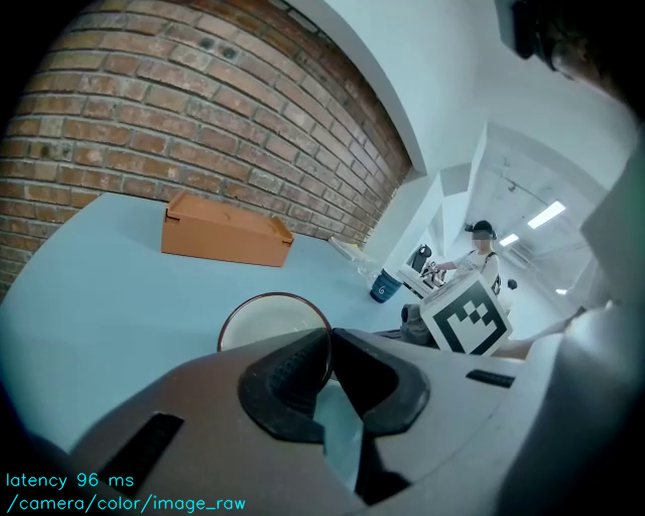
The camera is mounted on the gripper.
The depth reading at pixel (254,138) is 34.6 cm.
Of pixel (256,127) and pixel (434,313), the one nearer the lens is pixel (434,313).
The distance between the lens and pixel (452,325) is 8.8 cm.
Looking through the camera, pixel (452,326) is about 8.8 cm away.
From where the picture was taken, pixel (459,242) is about 353.8 cm away.
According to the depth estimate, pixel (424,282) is 126.1 cm from the camera.
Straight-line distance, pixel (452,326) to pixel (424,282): 145.2 cm.
